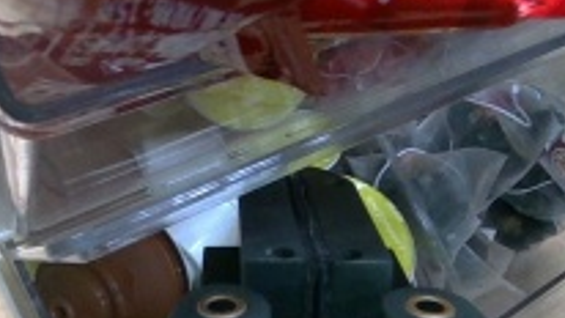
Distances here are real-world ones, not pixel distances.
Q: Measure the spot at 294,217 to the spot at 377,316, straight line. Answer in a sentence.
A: The actual distance between the spot at 294,217 and the spot at 377,316 is close to 26 mm.
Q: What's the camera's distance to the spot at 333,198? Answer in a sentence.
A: From the viewpoint of this photo, the spot at 333,198 is 109 mm away.
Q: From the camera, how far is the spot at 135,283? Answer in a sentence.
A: The distance from the camera to the spot at 135,283 is 184 mm.
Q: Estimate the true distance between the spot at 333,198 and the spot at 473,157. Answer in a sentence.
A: Measured in 3D, the distance from the spot at 333,198 to the spot at 473,157 is 139 mm.
